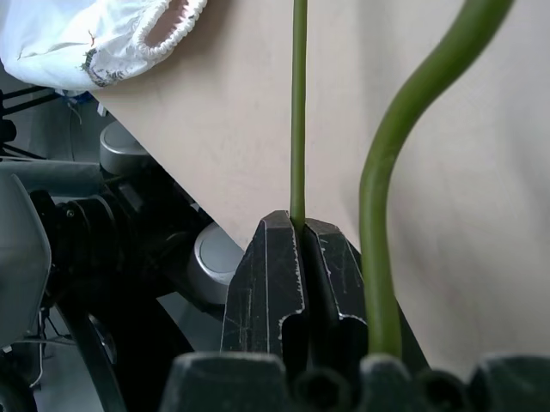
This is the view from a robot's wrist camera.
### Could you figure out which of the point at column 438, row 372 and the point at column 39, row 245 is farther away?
point at column 39, row 245

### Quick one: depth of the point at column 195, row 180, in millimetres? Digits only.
207

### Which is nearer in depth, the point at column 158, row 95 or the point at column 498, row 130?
point at column 498, row 130

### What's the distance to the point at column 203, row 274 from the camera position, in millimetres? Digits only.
347

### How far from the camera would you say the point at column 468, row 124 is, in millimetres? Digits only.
123

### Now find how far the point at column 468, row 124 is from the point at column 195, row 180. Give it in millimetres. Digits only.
146

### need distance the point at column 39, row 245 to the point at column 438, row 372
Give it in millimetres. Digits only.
312

